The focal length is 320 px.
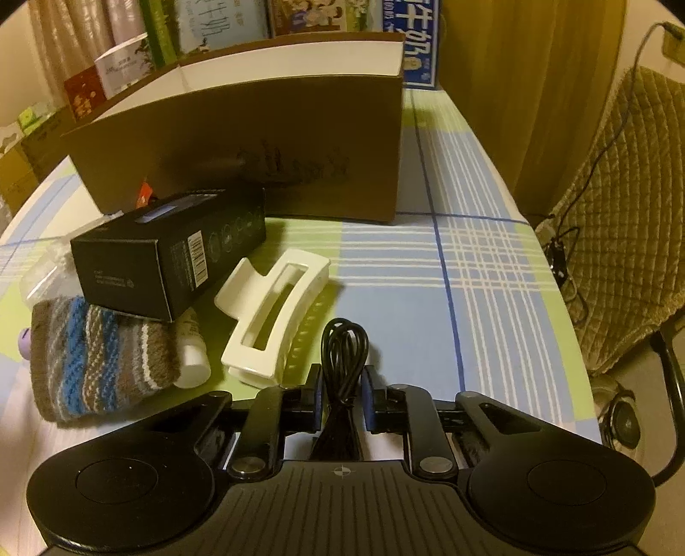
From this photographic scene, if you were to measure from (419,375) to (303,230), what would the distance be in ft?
0.46

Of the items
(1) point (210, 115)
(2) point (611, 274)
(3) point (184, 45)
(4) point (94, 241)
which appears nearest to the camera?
(4) point (94, 241)

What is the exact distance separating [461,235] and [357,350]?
14.5cm

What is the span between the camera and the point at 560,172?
0.66 meters

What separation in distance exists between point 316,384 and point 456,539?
77mm

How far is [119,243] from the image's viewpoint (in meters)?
0.13

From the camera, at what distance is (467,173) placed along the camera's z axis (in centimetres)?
28.5

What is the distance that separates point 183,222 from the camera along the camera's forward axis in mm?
149

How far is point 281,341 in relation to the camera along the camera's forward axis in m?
0.15

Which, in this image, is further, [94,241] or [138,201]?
[138,201]

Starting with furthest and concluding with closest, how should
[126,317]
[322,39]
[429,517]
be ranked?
[322,39] > [126,317] > [429,517]

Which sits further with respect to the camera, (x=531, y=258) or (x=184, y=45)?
(x=184, y=45)

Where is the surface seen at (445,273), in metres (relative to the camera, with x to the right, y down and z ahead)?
(0.069, -0.015, 0.208)

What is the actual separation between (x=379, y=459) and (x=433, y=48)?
564mm

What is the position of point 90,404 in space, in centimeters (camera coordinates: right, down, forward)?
(-15.1, 6.5, 13.8)

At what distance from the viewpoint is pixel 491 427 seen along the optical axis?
67mm

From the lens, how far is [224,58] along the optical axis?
0.34 metres

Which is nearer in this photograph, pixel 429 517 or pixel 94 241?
pixel 429 517

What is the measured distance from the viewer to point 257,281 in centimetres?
18.1

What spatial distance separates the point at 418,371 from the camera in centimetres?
16.5

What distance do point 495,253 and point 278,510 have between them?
8.80 inches

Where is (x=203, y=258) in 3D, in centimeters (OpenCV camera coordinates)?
(-7.7, -2.1, 16.3)
